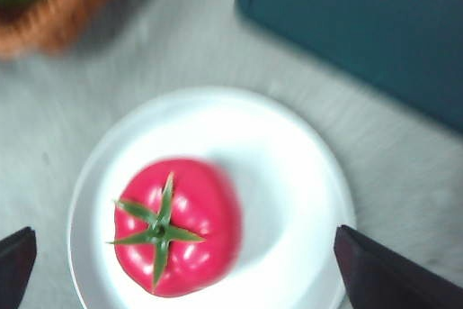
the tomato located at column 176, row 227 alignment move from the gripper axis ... left 0.005 m / down 0.048 m
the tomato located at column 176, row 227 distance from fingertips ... 0.093 m
